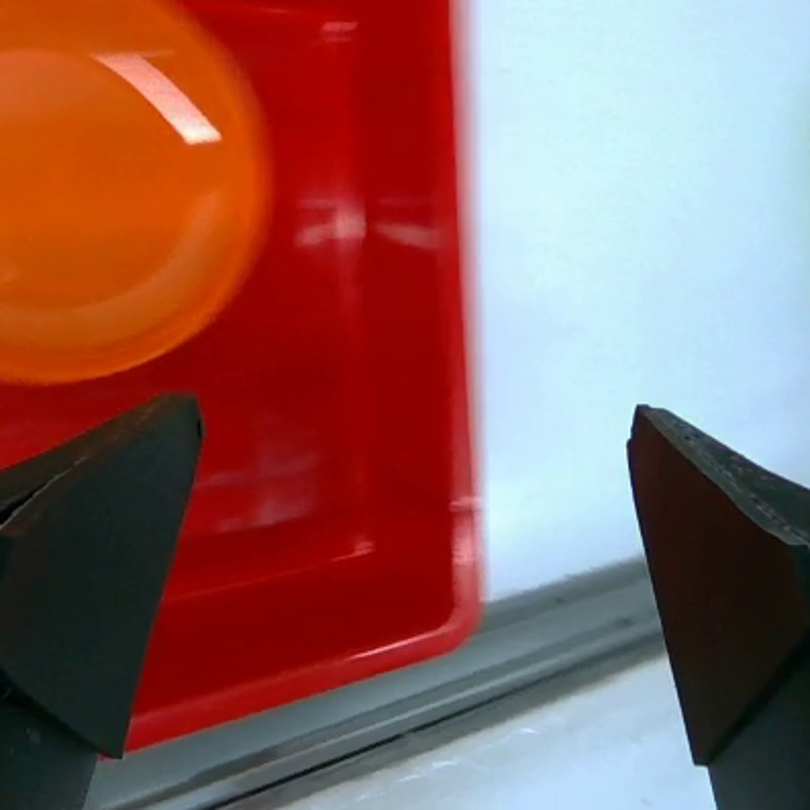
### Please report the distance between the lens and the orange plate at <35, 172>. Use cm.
27.2cm

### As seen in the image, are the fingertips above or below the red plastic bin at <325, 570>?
above

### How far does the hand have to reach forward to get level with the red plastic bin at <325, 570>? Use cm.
6.6cm

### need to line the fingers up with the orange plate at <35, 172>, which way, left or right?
left

